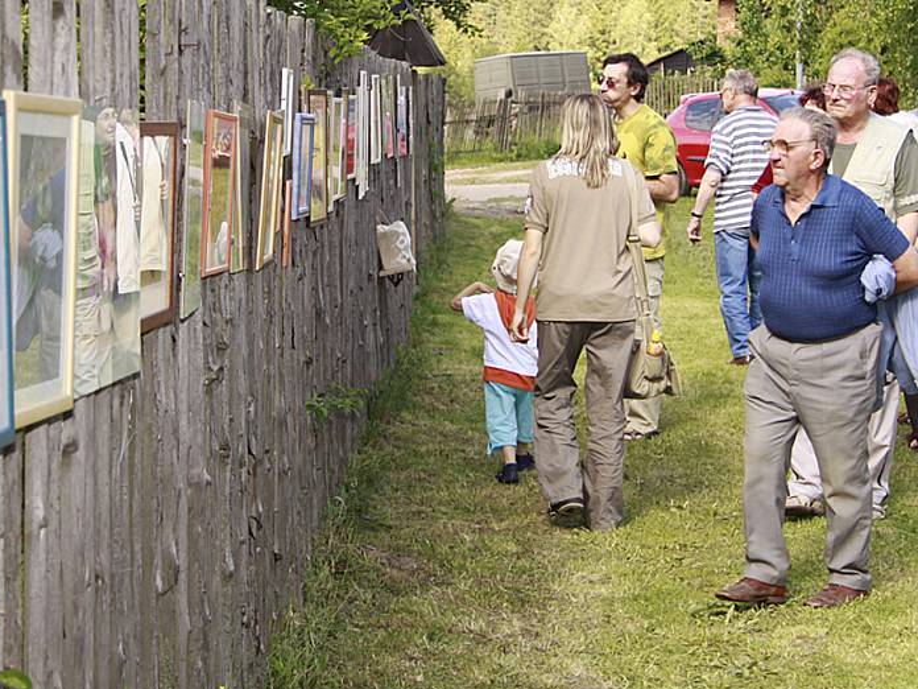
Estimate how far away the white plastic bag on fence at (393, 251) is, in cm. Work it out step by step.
Endpoints: (393, 222), (399, 274)
Physical span ≈ 31.7 cm
Span in the image = √((399 - 393)² + (274 - 222)²) = 52 px
Focal length ≈ 1720 px
Distance = focal length · physical span / span in the image = 1720 · 31.7 / 52 = 1048.5 cm
